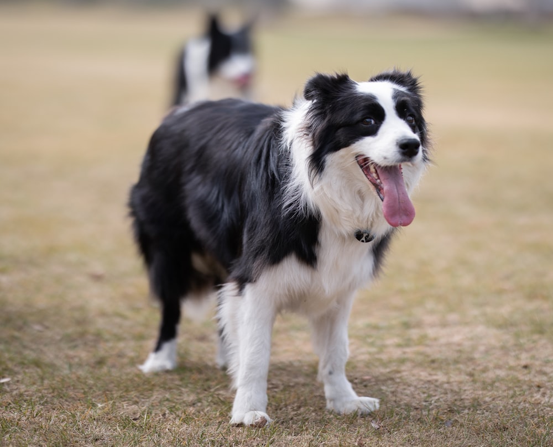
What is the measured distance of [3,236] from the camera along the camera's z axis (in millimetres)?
7191

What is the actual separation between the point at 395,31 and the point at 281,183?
4672cm

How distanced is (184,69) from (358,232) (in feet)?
18.6

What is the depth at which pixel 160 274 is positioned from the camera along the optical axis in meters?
4.40

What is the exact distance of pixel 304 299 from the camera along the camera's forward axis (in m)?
3.62

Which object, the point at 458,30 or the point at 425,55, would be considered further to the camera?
the point at 458,30

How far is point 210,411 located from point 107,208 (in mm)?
5527

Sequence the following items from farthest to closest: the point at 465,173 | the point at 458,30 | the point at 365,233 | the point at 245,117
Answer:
the point at 458,30
the point at 465,173
the point at 245,117
the point at 365,233

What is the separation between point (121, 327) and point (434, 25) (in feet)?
163

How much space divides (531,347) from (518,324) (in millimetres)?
414

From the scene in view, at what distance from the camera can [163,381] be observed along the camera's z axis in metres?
4.19

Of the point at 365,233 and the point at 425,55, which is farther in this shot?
the point at 425,55

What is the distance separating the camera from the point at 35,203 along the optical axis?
8750 millimetres

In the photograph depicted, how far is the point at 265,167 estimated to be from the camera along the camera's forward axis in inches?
142

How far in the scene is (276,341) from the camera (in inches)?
196

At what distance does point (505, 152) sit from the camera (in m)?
12.4

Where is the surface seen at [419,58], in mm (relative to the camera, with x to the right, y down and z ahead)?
(6762, -7822, 31141)

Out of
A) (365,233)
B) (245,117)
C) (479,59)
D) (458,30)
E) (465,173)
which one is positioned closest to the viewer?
(365,233)

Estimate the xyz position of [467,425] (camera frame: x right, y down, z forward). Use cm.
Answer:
(102, 109, 353)

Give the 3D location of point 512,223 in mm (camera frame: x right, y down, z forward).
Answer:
(2858, 0, 7977)

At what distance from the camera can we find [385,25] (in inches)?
2026

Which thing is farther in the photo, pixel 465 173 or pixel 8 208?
pixel 465 173

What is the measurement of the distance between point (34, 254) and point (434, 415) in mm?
4520
